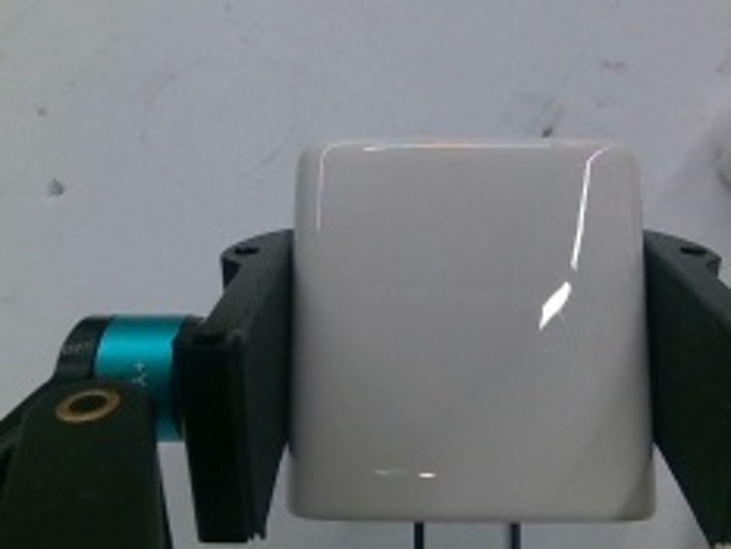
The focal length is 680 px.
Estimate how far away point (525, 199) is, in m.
0.082
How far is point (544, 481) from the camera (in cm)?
7.6
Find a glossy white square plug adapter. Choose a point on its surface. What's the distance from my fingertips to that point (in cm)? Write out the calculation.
Where the fingertips would meet: pixel (460, 320), depth ≈ 11.4 cm
Glossy white square plug adapter: pixel (472, 403), depth ≈ 7.6 cm
Ahead = object depth - fingertip depth = 7.6 - 11.4 = -3.8 cm
Right of the fingertips ≈ -0.2 cm
Down from the fingertips ≈ 0.7 cm
Distance = √(ahead² + right² + down²) = √((-3.8)² + (-0.2)² + 0.7²) = 3.9 cm
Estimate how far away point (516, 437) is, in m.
0.076
